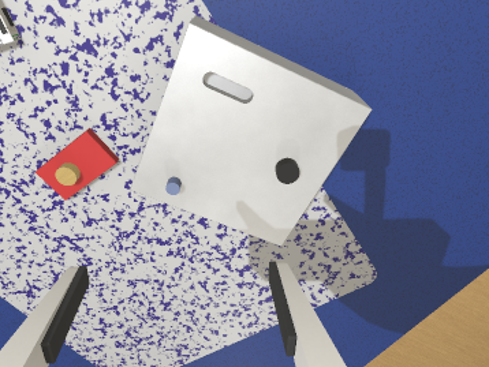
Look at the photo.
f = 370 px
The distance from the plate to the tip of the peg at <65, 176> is 1.0 cm.
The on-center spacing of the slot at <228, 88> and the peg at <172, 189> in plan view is 8.8 cm.
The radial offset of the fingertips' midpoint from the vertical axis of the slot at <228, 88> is 1.8 cm.
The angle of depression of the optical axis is 61 deg.
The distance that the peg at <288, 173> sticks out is 1.0 cm.
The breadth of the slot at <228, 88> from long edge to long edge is 1.1 cm.
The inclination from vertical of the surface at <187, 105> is 90 deg.
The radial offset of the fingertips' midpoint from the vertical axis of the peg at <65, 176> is 15.4 cm.
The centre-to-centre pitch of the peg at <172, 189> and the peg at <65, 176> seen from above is 10.4 cm.
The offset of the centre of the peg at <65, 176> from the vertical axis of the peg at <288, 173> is 19.5 cm.
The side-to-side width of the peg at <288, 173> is 1.8 cm.
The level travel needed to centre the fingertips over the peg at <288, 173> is 7.9 cm.
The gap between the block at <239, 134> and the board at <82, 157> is 2.1 cm.
